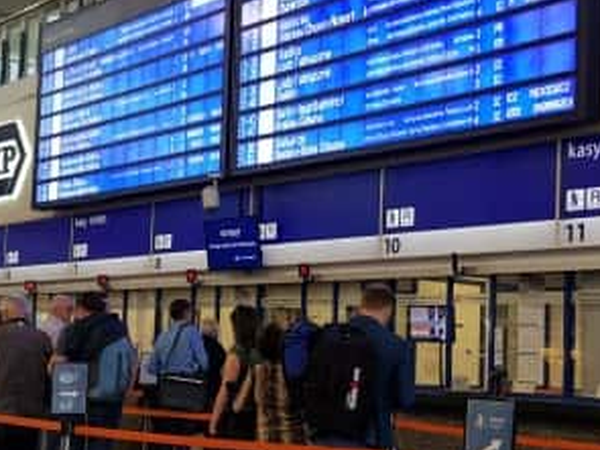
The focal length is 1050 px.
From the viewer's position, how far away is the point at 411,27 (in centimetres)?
830

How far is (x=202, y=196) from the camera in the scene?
34.3 feet

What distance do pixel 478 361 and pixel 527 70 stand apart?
89.4 inches

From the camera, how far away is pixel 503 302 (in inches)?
317

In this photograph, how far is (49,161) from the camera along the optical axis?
12485 millimetres

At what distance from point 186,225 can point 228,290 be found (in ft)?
2.78

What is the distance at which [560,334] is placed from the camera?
769 centimetres

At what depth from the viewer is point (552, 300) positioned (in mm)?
7774

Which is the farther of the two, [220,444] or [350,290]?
[350,290]

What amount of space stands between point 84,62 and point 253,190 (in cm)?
317

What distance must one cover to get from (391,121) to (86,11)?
206 inches

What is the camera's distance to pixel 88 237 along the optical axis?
12.3 metres

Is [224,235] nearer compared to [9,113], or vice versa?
[224,235]

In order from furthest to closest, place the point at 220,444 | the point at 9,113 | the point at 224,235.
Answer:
1. the point at 9,113
2. the point at 224,235
3. the point at 220,444

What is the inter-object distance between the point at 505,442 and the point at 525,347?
4.27 meters

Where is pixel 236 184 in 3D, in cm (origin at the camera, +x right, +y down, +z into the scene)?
(-62, -39, 1024)

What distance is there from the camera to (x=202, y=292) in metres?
11.0

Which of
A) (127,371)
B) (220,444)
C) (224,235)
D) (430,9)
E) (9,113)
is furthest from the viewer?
(9,113)

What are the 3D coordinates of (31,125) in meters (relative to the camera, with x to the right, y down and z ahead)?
(-3.47, -1.28, 13.56)

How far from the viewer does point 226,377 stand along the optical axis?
5.95m

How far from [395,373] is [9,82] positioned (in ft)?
36.5

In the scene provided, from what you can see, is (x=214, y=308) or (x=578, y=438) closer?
(x=578, y=438)

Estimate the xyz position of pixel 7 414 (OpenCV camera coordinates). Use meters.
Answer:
(-1.90, 1.23, 6.68)
